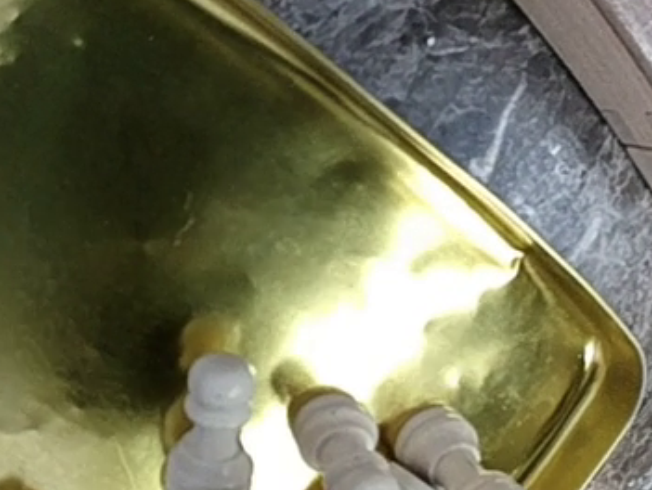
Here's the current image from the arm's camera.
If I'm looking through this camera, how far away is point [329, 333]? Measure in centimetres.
12.0 centimetres
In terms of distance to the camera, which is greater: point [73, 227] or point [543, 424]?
Point [543, 424]
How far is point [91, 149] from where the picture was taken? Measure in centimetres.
10.2 centimetres
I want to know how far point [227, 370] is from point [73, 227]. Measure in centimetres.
3.6 centimetres
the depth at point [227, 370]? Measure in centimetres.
10.0 centimetres
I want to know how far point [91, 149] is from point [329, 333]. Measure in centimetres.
5.5 centimetres
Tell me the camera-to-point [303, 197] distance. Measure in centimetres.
11.3 centimetres
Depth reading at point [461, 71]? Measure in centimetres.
12.0 centimetres
